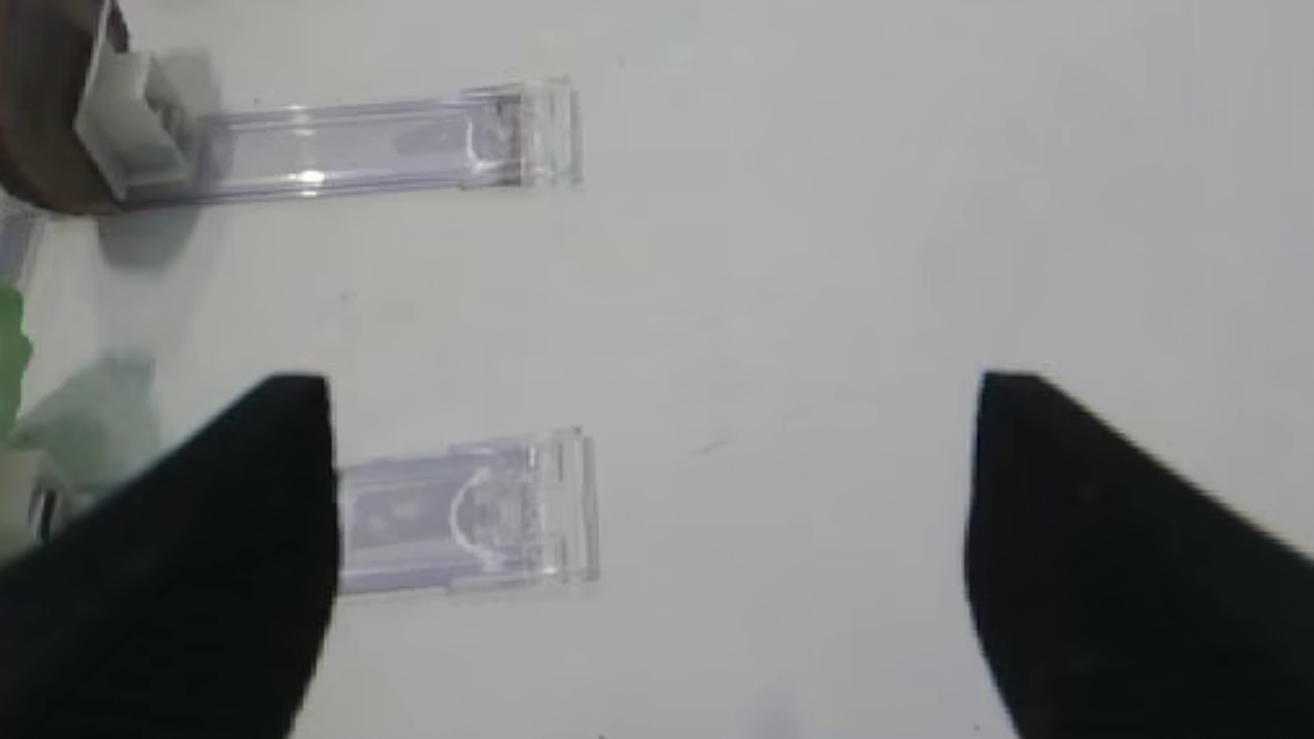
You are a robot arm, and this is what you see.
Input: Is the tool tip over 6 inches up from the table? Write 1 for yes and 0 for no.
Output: 1
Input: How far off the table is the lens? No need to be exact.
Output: 12 inches
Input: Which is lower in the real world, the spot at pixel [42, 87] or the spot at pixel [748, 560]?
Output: The spot at pixel [748, 560]
